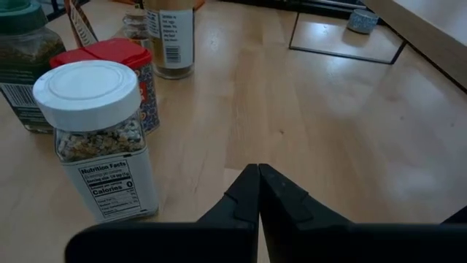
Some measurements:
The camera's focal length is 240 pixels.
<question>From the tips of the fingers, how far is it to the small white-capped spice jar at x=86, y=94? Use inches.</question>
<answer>approx 3 inches</answer>
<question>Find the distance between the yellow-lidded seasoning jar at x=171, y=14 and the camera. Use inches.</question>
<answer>10 inches from the camera.</answer>
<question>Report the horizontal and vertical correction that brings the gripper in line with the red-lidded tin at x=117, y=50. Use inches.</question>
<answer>The offset is 4 inches left and 2 inches up.</answer>
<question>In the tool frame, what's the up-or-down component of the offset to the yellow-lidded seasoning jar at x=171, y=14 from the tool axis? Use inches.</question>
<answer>Roughly 3 inches up.</answer>
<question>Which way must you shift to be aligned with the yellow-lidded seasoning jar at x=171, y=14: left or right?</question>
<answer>Left, I think.</answer>
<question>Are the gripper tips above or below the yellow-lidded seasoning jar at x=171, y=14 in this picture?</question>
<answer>The gripper tips appear below the yellow-lidded seasoning jar at x=171, y=14 in the picture.</answer>
